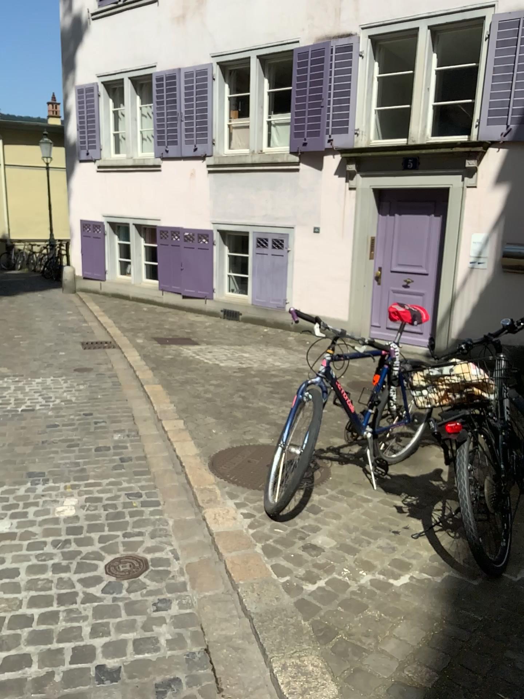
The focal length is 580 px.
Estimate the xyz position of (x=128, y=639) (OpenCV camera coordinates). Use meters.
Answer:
(-0.46, 1.00, 2.00)

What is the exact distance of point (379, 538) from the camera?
8.88ft

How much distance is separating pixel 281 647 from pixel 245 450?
5.89 ft

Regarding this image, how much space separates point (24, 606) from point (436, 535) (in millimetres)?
1829

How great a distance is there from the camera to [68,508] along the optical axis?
116 inches

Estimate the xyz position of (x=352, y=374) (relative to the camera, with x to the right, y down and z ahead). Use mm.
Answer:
(481, 144, 3156)

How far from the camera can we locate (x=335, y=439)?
3.88 metres

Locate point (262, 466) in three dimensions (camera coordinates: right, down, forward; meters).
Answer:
(-0.01, 0.71, 3.46)

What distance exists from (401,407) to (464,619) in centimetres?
134

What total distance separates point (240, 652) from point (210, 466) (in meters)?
1.53

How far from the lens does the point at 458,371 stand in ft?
8.36

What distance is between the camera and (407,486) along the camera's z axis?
10.9 ft

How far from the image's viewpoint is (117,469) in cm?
345

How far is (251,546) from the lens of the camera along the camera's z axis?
2566 mm

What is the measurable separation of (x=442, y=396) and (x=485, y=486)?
421mm

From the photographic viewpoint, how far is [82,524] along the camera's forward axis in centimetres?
277

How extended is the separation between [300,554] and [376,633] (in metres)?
0.55

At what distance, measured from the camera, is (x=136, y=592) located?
226 centimetres
